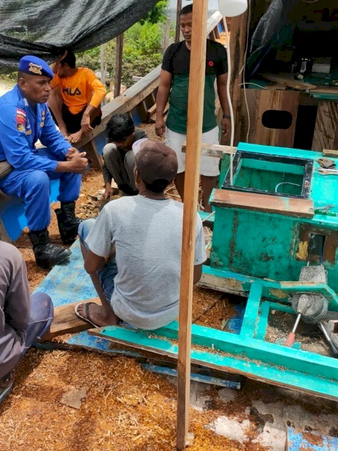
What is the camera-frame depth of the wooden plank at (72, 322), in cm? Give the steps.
Edge pixels: (41, 341), (98, 298)
True span parallel to the image plane ≈ 45.5 cm
Span in pixels = √((98 − 41)² + (341 − 298)²) = 71 px
Focal length ≈ 450 px
Distance = focal length × true span / span in pixels = 450 × 45.5 / 71 = 288.4 cm
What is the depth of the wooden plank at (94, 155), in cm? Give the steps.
Edge pixels: (89, 141), (100, 170)
True span parallel to the image plane ≈ 41.3 cm
Span in pixels = √((100 − 89)² + (170 − 141)²) = 31 px
Distance = focal length × true span / span in pixels = 450 × 41.3 / 31 = 599.5 cm
